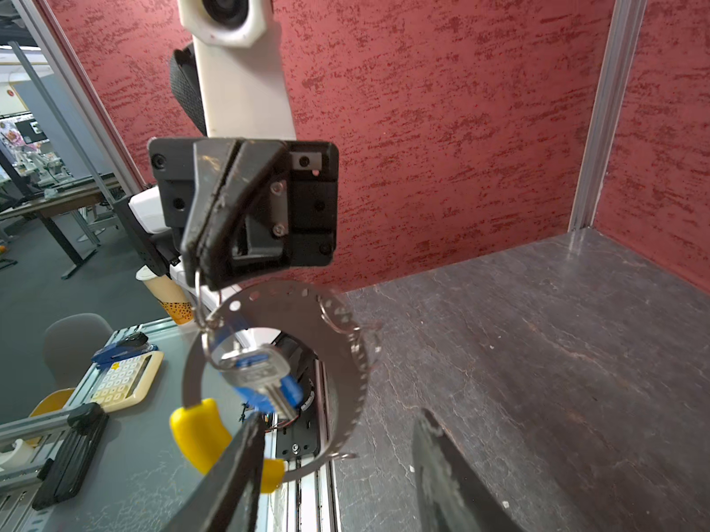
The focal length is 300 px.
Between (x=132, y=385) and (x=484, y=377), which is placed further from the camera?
(x=132, y=385)

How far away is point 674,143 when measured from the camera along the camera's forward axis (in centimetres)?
59.4

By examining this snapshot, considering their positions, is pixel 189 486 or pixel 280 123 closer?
pixel 280 123

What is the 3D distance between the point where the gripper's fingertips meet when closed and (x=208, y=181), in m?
0.098

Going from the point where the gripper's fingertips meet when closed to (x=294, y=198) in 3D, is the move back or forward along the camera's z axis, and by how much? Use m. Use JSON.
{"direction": "forward", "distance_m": 0.074}

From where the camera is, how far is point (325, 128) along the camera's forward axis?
0.615 meters

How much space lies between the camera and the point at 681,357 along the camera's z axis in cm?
50.3

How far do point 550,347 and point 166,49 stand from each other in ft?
2.751

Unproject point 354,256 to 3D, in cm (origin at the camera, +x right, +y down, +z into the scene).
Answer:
(-0.4, -2.5, 78.5)

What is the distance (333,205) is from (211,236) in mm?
87

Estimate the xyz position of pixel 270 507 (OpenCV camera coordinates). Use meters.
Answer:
(-0.120, 0.320, 0.424)

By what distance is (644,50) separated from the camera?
0.601 m

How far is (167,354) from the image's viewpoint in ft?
2.302

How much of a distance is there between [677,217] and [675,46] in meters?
0.287

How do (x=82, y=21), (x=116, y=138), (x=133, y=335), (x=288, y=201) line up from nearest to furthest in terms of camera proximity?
(x=288, y=201)
(x=82, y=21)
(x=116, y=138)
(x=133, y=335)

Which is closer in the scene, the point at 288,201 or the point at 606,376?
the point at 288,201

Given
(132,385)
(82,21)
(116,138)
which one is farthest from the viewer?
(132,385)

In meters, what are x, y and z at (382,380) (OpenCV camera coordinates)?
(0.048, 0.195, 0.556)

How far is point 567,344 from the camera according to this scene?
1.813 feet

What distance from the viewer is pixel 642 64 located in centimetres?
60.9

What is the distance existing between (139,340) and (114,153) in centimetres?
41.7

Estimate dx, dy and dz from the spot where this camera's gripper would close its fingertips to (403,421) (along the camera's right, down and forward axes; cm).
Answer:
(8.4, 18.5, 39.8)

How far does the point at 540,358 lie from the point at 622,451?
0.147 m

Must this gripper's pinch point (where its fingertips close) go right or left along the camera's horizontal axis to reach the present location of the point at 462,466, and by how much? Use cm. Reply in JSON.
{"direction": "right", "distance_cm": 3.3}

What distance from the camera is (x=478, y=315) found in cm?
63.6

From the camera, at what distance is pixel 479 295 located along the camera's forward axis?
680mm

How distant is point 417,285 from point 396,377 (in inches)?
9.68
